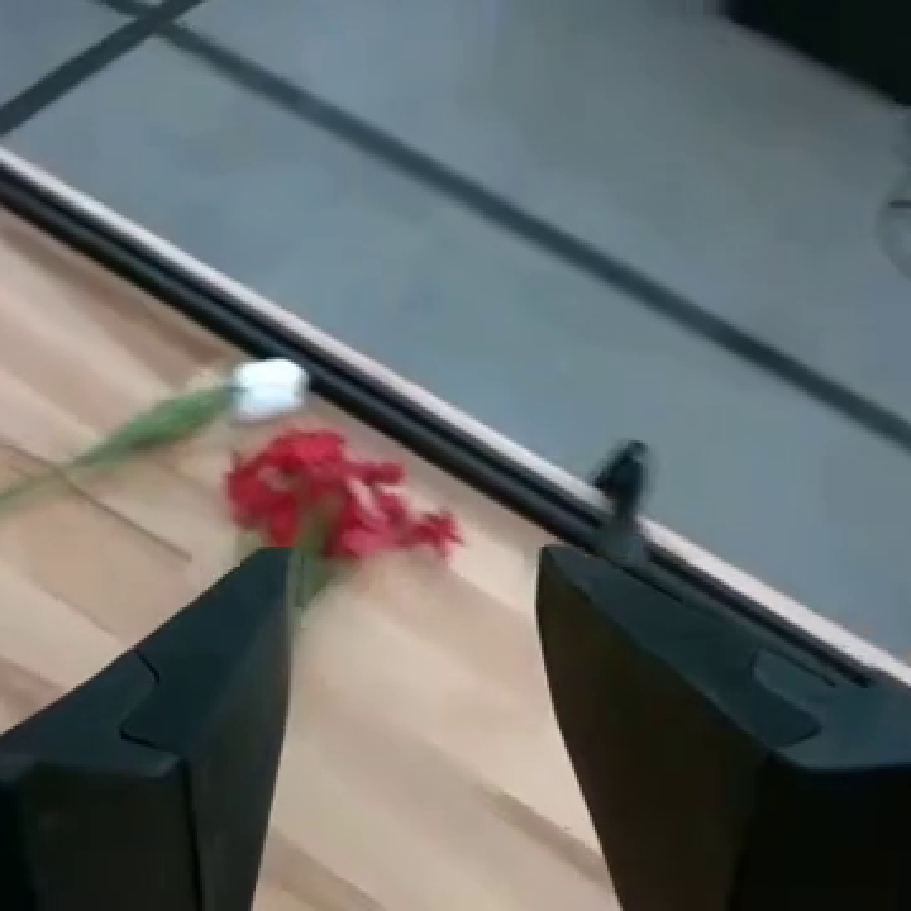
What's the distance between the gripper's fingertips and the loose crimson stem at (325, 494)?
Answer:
approximately 31.9cm
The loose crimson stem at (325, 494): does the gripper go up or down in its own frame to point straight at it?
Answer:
down
